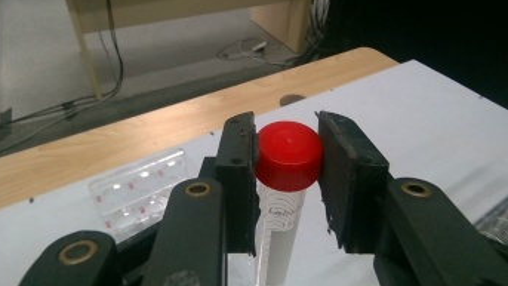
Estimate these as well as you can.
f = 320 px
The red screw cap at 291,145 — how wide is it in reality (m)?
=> around 0.017 m
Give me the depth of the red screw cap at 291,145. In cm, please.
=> around 9.0 cm
